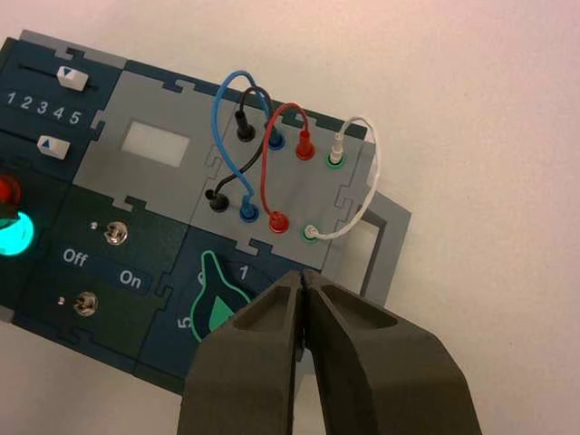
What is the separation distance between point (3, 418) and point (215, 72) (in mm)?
369

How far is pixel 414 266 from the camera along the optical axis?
33.8 cm

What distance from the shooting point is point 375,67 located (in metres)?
0.378

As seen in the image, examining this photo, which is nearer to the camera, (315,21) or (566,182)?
(566,182)

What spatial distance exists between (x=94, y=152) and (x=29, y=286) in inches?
4.27

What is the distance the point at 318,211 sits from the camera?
272 millimetres

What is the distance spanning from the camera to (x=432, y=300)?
33.1cm

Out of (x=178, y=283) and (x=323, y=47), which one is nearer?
(x=178, y=283)

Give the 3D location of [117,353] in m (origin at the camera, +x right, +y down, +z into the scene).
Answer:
(-0.119, 0.094, 0.261)

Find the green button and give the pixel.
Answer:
(12, 235)

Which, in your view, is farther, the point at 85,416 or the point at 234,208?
the point at 85,416

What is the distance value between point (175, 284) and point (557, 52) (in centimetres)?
40.8

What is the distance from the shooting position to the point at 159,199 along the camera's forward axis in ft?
0.916

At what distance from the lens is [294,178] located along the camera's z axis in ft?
0.909

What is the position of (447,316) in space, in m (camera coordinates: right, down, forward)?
(0.132, 0.084, 0.328)

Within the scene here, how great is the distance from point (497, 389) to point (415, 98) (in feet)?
0.865

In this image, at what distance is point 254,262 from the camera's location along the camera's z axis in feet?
0.877

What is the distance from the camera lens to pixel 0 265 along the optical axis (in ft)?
0.907
